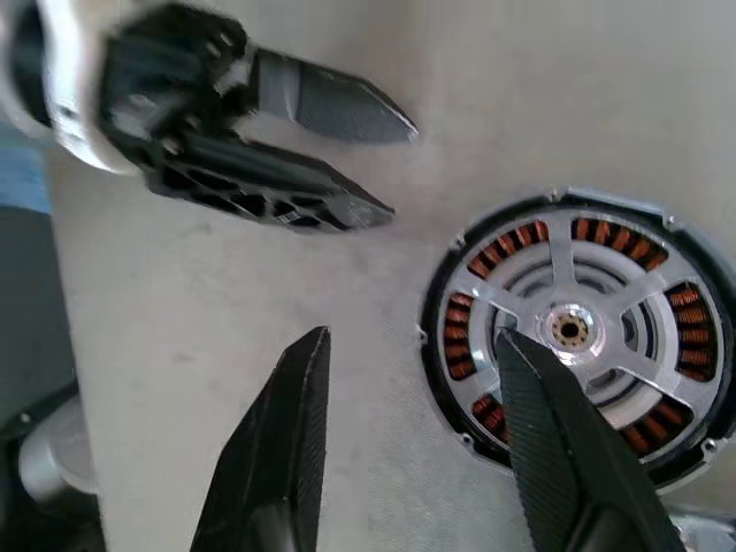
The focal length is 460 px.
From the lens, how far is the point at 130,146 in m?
0.138

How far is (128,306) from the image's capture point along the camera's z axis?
218 millimetres

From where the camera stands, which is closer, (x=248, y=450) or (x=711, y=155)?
(x=248, y=450)

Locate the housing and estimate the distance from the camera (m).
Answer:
(443, 334), 0.142 m

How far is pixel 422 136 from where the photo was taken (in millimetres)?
182

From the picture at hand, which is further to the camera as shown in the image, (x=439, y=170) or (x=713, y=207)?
(x=439, y=170)

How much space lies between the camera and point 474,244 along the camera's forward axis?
14.2cm

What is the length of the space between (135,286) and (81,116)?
105 mm

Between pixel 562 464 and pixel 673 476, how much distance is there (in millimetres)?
67

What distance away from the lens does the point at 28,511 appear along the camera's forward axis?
247mm

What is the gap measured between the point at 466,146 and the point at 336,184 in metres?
0.065

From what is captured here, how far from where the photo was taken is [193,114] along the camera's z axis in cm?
13.9

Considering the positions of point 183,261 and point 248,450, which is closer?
point 248,450

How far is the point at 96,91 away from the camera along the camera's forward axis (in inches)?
5.13

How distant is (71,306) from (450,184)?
0.200 m

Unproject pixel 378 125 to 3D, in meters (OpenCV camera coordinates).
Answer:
(0.006, -0.060, 0.181)

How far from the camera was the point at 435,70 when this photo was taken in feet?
0.618

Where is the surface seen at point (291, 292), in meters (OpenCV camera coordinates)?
(-0.029, 0.007, 0.184)

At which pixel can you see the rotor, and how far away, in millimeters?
(574, 334), 123 millimeters
